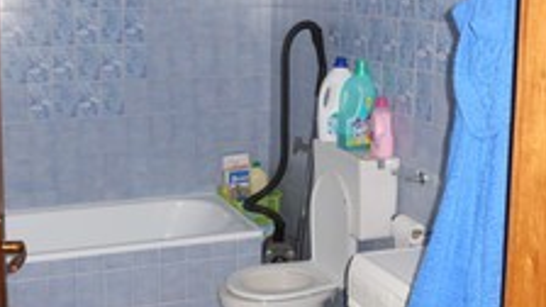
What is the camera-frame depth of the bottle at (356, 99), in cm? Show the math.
Opposite edges: (362, 60), (350, 150)
Real size across the view ≈ 36.2 cm
Apparent size = √((362 − 350)² + (150 − 60)²) = 91 px
Focal length ≈ 790 px
Distance from the camera = focal length × real size ÷ apparent size = 790 × 36.2 ÷ 91 = 314.3 cm
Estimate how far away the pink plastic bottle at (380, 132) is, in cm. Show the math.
Opposite edges: (382, 96), (382, 161)
Real size across the view ≈ 24.9 cm
Apparent size = 161 − 96 = 65 px
Distance from the camera = focal length × real size ÷ apparent size = 790 × 24.9 ÷ 65 = 302.6 cm
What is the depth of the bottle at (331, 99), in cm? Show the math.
Opposite edges: (342, 57), (322, 141)
Real size across the view ≈ 36.0 cm
Apparent size = √((342 − 322)² + (141 − 57)²) = 86 px
Distance from the camera = focal length × real size ÷ apparent size = 790 × 36.0 ÷ 86 = 330.7 cm
